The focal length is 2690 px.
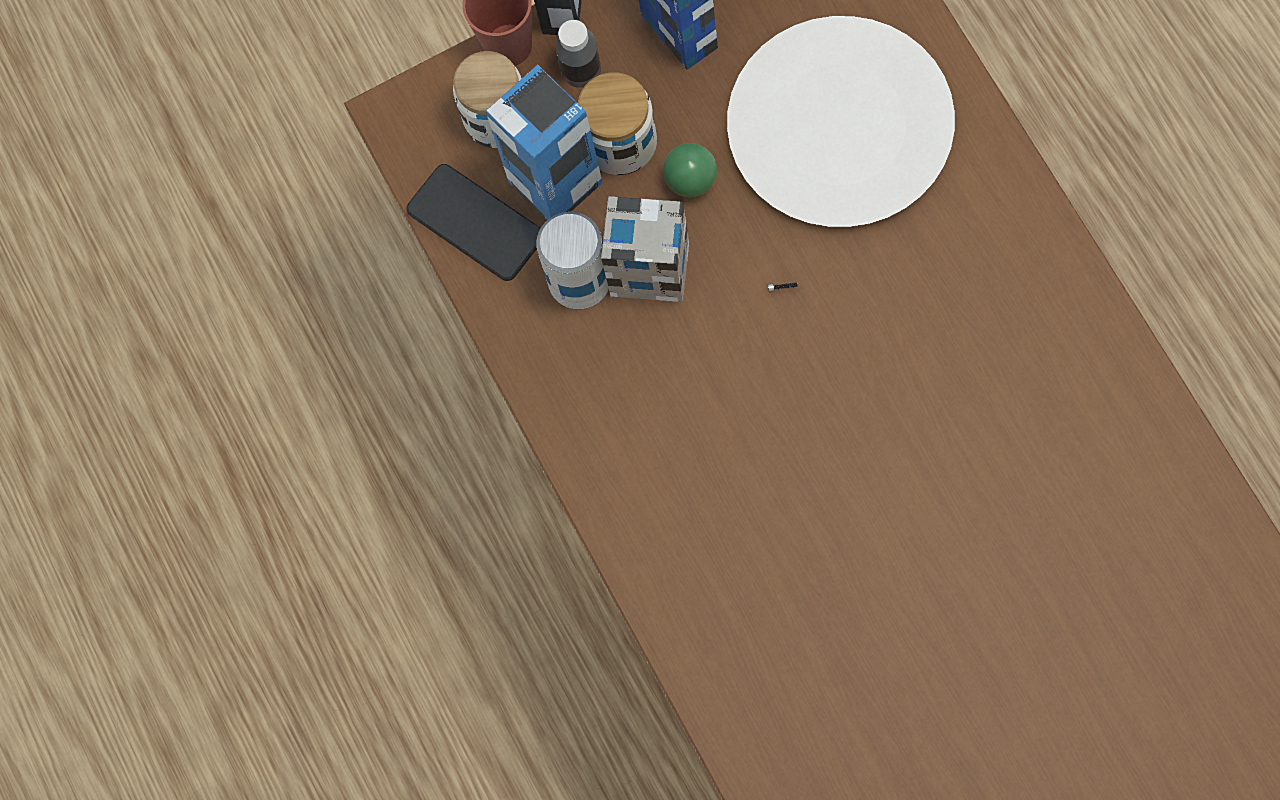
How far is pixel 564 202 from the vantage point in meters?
2.801

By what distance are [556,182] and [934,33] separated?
17.78 inches

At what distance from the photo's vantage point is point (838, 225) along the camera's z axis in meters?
2.795

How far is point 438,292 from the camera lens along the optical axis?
11.407ft

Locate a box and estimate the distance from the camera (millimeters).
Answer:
(645, 248), 2692 millimeters

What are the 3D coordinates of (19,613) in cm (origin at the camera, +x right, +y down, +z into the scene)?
(-78.4, 27.0, 339.3)

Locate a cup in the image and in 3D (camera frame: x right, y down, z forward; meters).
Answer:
[502, 26], at (-0.148, -0.403, 2.900)

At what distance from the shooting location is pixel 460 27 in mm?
3582

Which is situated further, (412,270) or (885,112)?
(412,270)

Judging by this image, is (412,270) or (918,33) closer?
(918,33)

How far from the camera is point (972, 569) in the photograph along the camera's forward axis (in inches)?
106.20

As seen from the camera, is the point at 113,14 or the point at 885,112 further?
the point at 113,14

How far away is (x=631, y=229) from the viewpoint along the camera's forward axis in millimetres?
2699

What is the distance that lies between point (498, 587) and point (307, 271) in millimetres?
496

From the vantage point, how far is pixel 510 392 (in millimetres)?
2785

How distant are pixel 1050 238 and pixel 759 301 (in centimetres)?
30.9

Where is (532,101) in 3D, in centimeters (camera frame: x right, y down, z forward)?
(-10.7, -29.6, 266.2)

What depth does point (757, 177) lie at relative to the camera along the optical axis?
2.818m

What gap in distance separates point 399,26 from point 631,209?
3.237 feet
